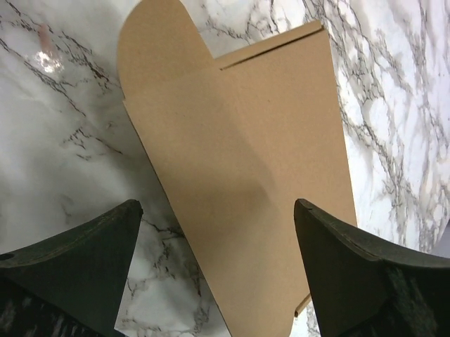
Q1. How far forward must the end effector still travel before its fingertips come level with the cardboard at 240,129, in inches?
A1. about 1.0in

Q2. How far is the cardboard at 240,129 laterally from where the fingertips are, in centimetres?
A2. 1.3cm right

